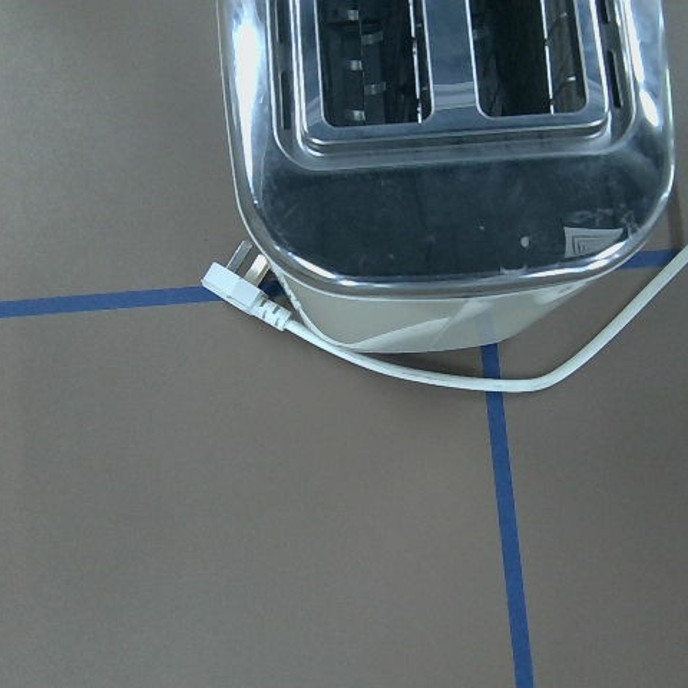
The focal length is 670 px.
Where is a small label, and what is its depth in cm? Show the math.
Location: (595, 237)
Edge pixels: (565, 242), (615, 242)
Size in the image = 615 - 565 = 50 px
Actual size ≈ 1.7 cm
Depth = focal length * actual size / size in the image = 670 * 1.7 / 50 = 22.8 cm
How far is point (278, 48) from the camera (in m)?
0.23
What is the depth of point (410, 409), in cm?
39.5
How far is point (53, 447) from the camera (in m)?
0.39
